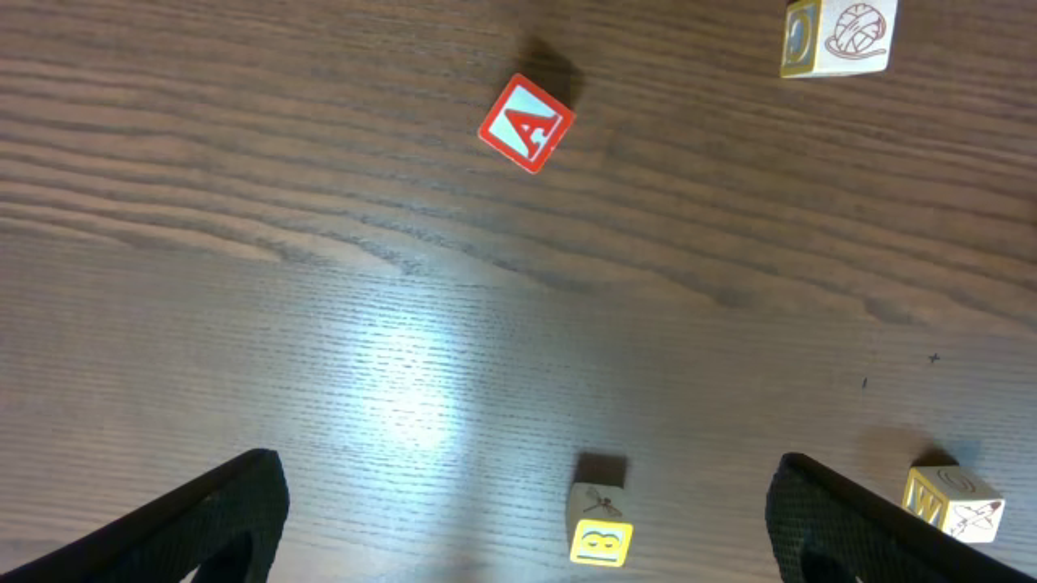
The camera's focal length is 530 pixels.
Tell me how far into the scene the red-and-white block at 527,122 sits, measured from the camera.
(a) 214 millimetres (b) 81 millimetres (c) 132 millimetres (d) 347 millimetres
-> (a) 214 millimetres
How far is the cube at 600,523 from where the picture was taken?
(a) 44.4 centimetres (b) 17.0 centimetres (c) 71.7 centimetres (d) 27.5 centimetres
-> (d) 27.5 centimetres
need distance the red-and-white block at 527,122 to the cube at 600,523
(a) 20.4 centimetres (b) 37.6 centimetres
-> (a) 20.4 centimetres
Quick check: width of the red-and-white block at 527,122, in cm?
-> 2.9 centimetres
